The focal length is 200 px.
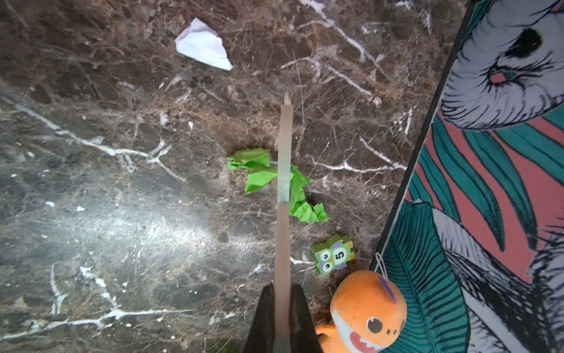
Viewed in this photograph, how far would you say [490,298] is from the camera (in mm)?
276

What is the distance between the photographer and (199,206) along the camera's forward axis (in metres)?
0.28

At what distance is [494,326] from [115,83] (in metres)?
0.56

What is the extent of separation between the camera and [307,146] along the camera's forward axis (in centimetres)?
29.5

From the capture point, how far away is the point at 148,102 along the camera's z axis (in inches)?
9.14

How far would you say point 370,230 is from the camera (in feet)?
1.20

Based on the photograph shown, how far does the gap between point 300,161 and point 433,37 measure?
27.2 cm

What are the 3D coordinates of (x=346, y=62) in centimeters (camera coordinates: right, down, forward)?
(9.4, -16.0, 28.0)

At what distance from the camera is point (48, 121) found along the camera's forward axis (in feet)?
0.70

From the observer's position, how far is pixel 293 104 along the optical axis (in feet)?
0.90

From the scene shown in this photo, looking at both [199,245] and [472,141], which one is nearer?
[199,245]

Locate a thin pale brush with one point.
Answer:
(283,171)

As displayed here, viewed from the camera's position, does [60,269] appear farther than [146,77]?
Yes

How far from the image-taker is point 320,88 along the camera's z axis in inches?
11.02

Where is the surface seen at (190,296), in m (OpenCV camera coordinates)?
(-0.138, 0.163, 0.306)

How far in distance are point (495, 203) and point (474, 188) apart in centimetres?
3.3

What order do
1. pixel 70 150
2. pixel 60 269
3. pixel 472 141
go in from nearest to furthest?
pixel 70 150, pixel 60 269, pixel 472 141

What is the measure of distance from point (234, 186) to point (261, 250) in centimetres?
10.8
